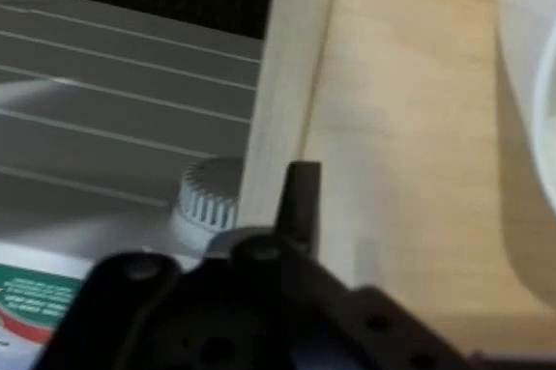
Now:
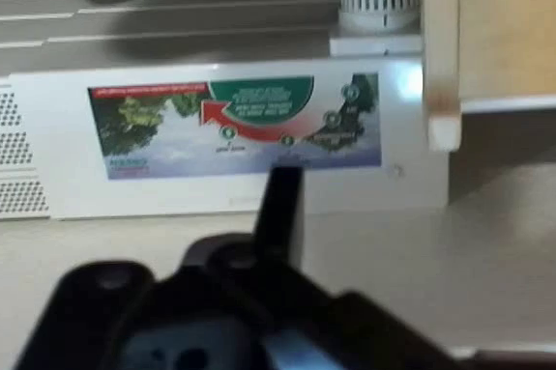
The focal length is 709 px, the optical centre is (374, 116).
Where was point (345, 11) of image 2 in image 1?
[179, 213]
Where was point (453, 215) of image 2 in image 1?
out of view
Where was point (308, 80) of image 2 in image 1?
hidden
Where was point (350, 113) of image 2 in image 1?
hidden
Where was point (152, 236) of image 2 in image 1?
out of view
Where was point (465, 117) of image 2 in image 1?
hidden
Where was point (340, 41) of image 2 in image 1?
hidden
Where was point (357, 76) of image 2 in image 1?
hidden
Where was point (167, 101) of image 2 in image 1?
out of view
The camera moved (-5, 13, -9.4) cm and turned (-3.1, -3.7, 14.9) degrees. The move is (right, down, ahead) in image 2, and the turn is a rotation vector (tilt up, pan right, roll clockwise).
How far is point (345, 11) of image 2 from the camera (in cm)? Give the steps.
Match in image 1: (179, 213)
Lens distortion: small
With the camera's turn undone = (179, 213) rotated by (3.1, 3.7, -14.9) degrees = (254, 213)
Parallax in y = 213 − 11 = 202 px
Pixels from centre = 213 − 116 = 97 px
Depth = (focal length × move down − pixels from centre × move ahead) ÷ parallax = (709 × 13 − 97 × (-9.4)) ÷ 202 = (9217 − (-911.8)) ÷ 202 = 10128.8 ÷ 202 = 50.1 cm
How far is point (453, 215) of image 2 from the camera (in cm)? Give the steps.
Match in image 1: out of view, so can't triangulate
Depth by eye ≈ 54.1 cm
